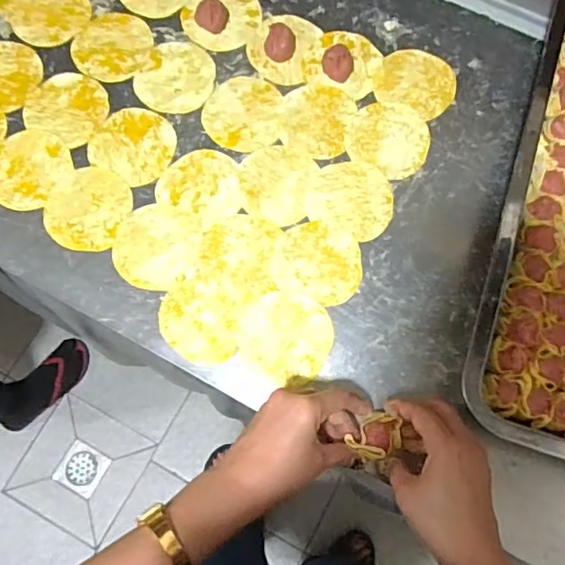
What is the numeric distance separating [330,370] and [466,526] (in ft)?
0.55

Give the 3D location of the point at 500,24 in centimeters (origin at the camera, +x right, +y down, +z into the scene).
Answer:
(23.4, -27.7, 59.5)

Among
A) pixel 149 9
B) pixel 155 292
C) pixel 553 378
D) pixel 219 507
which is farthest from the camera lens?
pixel 149 9

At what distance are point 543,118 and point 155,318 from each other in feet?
1.35

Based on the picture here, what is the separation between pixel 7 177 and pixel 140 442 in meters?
0.84

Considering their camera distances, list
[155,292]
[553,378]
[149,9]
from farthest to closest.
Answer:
[149,9] → [155,292] → [553,378]

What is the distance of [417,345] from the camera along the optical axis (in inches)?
19.58

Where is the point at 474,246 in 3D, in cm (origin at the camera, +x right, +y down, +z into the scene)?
(18.6, -3.5, 53.5)

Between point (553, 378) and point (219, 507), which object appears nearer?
point (219, 507)

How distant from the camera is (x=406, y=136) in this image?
555mm

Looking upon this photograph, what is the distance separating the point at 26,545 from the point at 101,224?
0.96 metres

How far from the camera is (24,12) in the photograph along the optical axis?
0.59m

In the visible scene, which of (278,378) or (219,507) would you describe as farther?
(278,378)

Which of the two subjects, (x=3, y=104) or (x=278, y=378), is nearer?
(x=278, y=378)

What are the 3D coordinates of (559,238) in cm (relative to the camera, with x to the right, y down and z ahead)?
(24.4, -3.9, 48.7)

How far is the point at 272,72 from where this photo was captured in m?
0.57

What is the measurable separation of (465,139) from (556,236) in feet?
0.45

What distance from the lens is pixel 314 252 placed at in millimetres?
518

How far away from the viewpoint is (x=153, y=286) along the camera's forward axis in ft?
1.68

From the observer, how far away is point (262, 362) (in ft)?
1.60

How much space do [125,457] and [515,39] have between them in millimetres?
1089

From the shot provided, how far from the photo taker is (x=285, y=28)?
1.859 ft

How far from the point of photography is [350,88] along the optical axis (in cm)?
56.7
